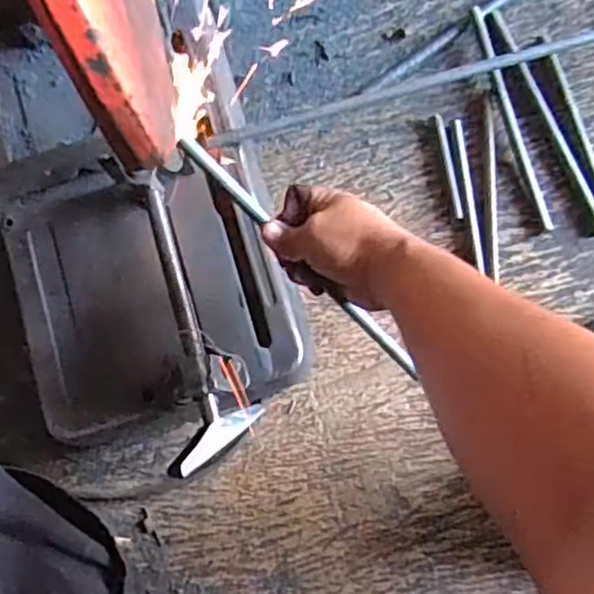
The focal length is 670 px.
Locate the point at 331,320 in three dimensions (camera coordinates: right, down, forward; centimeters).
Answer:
(3.5, 2.4, 67.4)

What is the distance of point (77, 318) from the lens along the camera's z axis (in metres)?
0.63

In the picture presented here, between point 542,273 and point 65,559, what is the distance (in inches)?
19.92

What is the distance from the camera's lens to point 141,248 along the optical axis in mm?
634

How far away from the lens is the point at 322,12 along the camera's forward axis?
735 mm

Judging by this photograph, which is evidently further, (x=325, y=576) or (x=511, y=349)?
(x=325, y=576)

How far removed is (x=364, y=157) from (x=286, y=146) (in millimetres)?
82

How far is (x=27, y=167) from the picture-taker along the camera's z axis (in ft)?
2.06

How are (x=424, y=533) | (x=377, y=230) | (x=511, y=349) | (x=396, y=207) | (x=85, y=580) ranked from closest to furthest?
(x=511, y=349) → (x=377, y=230) → (x=85, y=580) → (x=424, y=533) → (x=396, y=207)

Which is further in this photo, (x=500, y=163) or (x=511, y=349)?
(x=500, y=163)

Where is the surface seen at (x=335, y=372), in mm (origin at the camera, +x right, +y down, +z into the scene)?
(39, 76, 667)

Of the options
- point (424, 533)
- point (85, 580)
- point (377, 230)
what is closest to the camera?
point (377, 230)

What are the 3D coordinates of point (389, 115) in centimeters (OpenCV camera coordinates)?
(9.6, -18.9, 71.0)

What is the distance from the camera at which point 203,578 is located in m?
0.64

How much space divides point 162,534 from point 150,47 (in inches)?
18.92

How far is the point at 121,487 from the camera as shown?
2.178 feet

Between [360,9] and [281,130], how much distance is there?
158 mm

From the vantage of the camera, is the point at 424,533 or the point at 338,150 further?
the point at 338,150

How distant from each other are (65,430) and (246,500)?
0.19 metres

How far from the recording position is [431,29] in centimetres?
72.0

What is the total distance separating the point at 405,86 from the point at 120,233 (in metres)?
0.33

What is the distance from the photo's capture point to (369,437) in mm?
654

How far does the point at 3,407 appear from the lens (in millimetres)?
696
